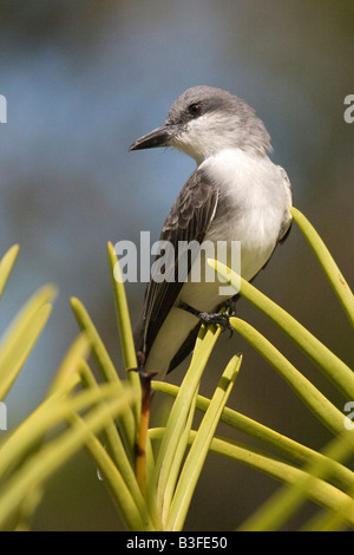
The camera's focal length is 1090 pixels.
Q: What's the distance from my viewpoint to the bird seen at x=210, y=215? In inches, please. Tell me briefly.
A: The bird seen at x=210, y=215 lies at roughly 24.6 inches from the camera.
